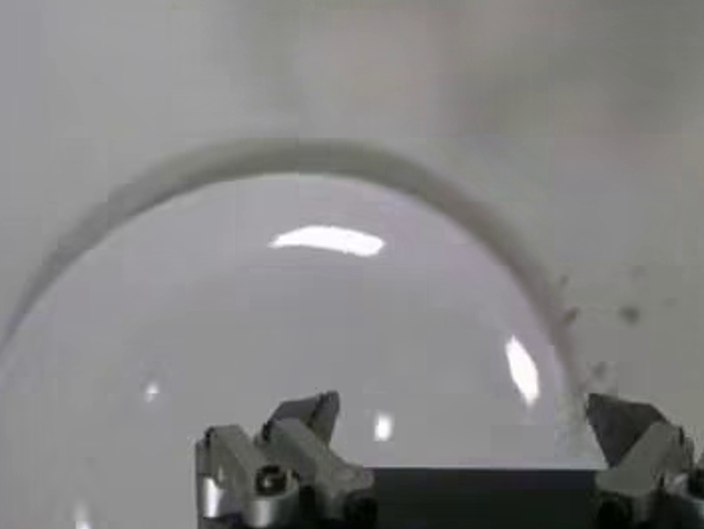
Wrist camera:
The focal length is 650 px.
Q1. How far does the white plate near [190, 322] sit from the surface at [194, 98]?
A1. 0.124 meters

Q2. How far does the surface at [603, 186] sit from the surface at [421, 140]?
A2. 0.122 meters

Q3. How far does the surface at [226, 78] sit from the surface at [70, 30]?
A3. 0.083 meters

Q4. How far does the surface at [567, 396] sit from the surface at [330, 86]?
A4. 0.230 meters

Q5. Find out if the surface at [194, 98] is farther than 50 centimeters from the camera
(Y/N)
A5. N

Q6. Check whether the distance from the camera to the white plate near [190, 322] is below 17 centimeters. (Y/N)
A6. N

